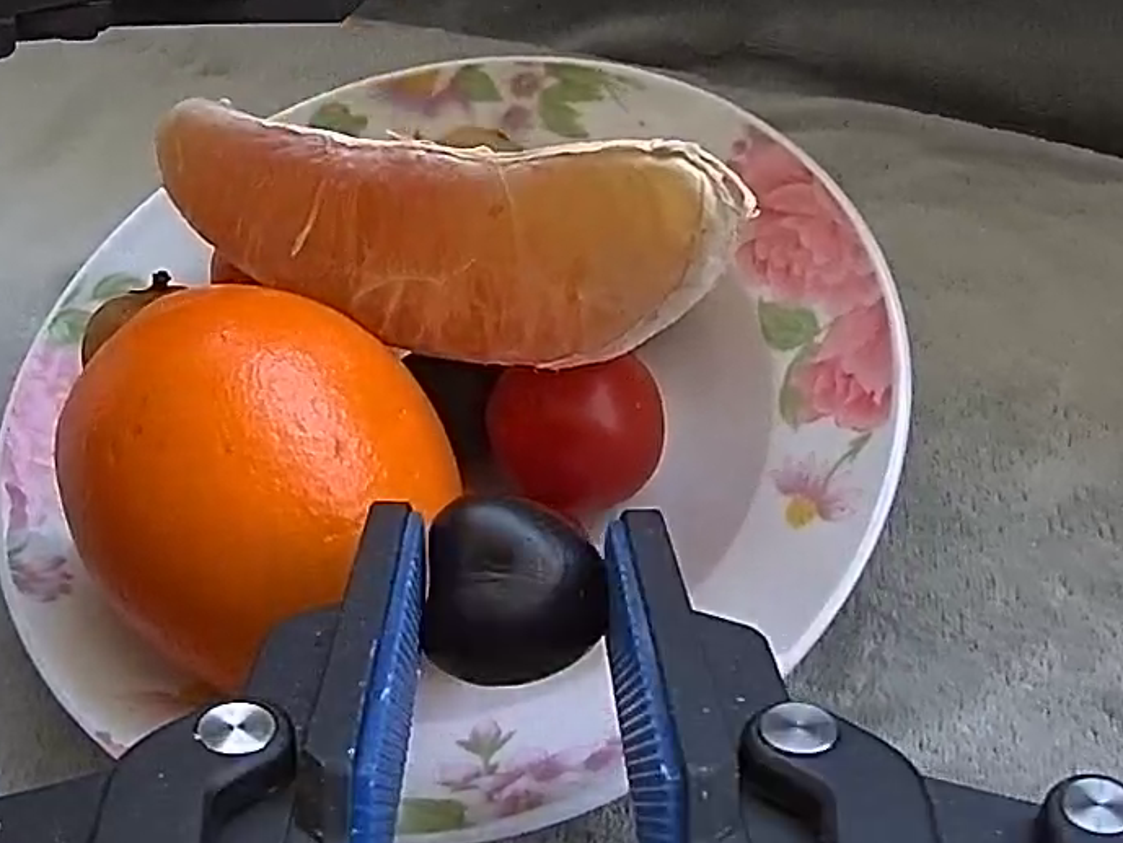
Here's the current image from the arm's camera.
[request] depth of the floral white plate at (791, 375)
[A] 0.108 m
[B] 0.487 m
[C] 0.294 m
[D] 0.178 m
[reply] [D] 0.178 m
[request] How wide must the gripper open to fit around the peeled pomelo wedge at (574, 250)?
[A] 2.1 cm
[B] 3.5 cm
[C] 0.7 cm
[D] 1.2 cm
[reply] [B] 3.5 cm
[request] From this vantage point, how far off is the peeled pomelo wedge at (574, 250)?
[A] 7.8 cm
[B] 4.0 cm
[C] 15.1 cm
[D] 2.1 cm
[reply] [C] 15.1 cm
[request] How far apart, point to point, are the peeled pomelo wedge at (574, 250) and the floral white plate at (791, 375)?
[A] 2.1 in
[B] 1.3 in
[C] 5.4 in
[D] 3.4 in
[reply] [A] 2.1 in
